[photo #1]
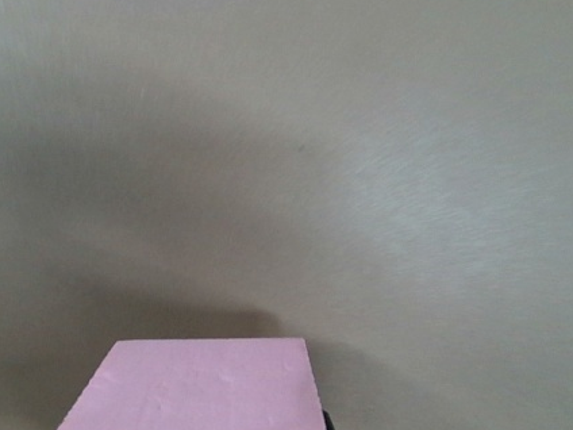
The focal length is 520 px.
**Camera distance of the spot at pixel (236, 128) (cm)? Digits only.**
18.8

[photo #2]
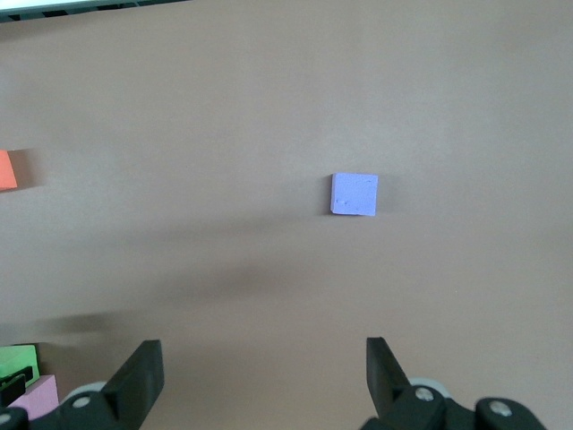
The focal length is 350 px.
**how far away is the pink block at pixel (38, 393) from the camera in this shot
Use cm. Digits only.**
55.6

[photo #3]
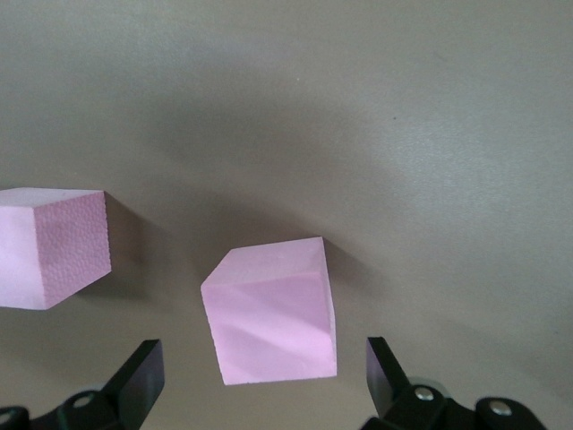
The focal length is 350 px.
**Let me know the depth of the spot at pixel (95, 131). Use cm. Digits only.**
22.5

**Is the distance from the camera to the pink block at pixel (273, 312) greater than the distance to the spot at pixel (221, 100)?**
no

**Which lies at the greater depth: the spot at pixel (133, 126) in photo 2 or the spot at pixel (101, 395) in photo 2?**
spot at pixel (133, 126) in photo 2

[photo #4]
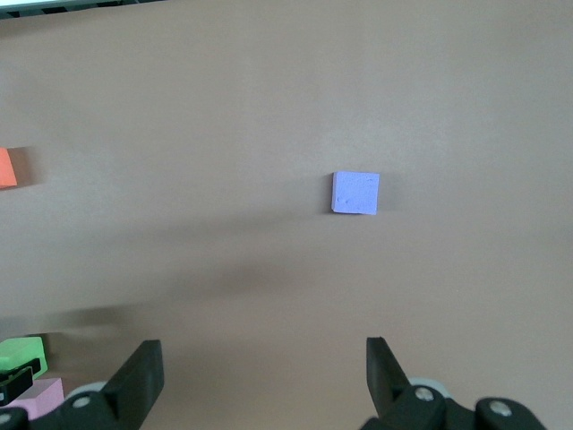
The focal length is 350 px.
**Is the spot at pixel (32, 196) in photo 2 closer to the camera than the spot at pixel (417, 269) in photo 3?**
no

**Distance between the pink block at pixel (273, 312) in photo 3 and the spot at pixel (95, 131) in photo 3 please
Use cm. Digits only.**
16.6

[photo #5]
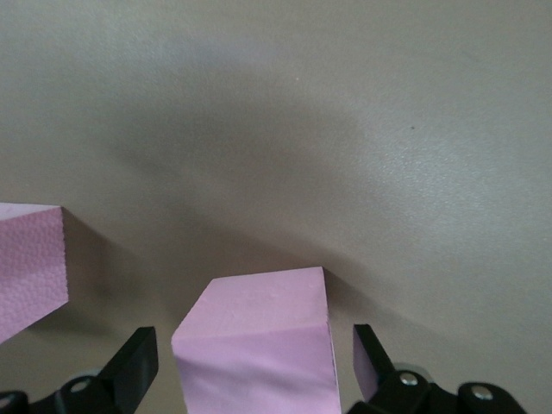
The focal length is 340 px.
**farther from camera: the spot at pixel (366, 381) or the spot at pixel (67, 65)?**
spot at pixel (67, 65)

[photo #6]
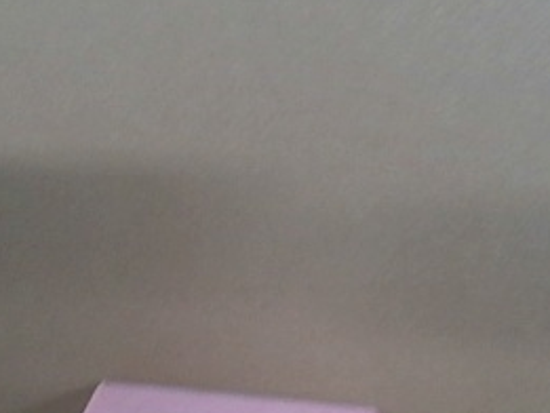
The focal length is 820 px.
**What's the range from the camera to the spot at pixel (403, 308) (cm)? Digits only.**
17.4

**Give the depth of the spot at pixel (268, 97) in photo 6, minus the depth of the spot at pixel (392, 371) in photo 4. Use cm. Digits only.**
4.9

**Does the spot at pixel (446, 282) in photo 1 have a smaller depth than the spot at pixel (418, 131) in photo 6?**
no

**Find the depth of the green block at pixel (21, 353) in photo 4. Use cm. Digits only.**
53.9

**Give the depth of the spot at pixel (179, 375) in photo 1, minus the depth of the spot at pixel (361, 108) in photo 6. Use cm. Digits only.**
-3.2

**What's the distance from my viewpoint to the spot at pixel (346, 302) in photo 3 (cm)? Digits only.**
22.8

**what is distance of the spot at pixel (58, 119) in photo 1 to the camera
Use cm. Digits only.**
18.6

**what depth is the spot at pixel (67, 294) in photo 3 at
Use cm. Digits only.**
20.7

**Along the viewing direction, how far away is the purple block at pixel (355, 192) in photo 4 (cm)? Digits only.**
49.2

